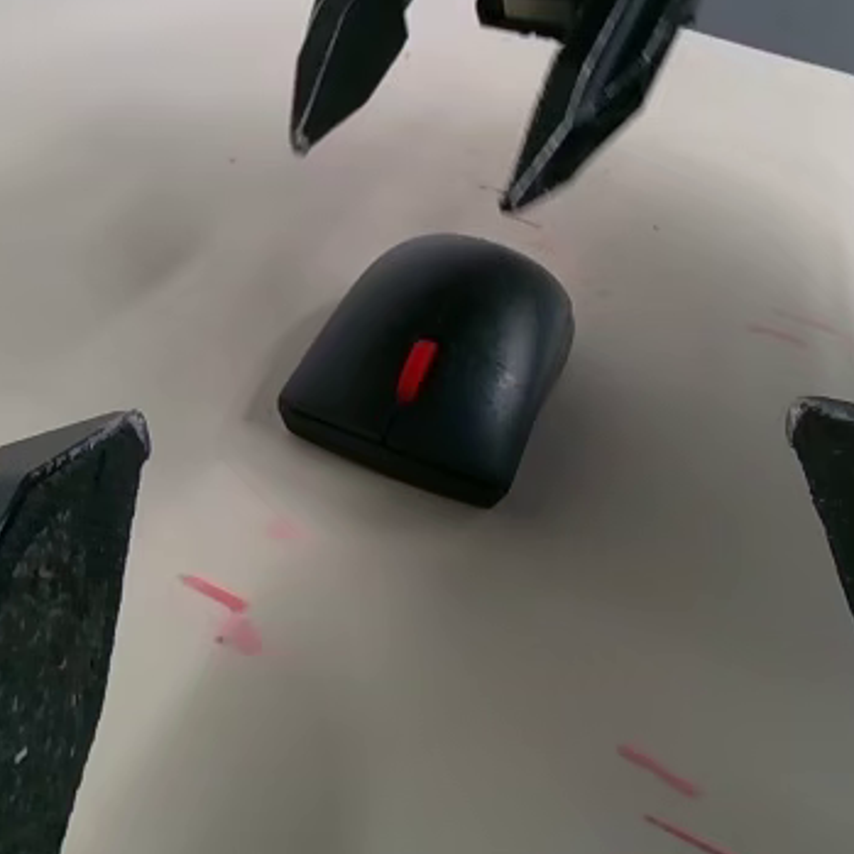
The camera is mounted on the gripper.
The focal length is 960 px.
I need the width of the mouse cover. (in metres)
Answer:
0.059
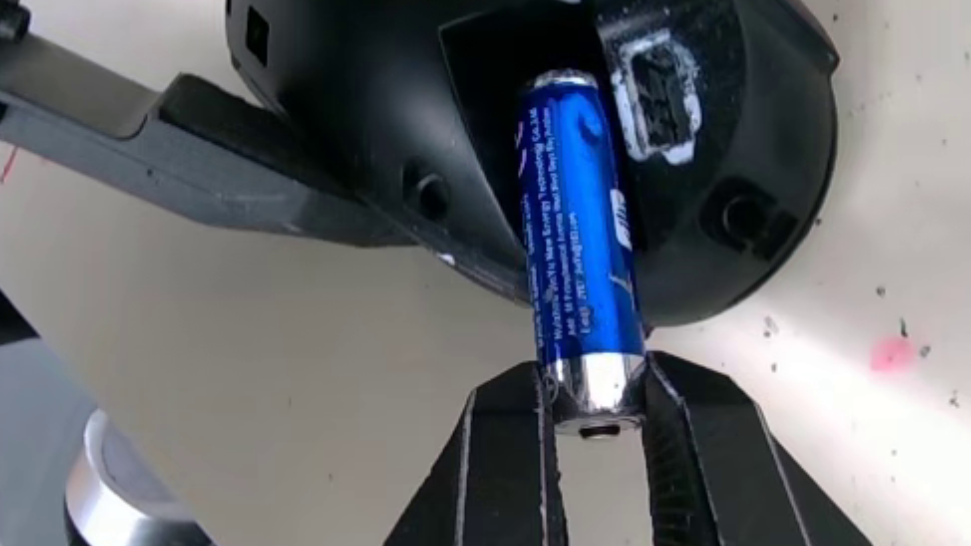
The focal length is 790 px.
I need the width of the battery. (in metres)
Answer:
0.013
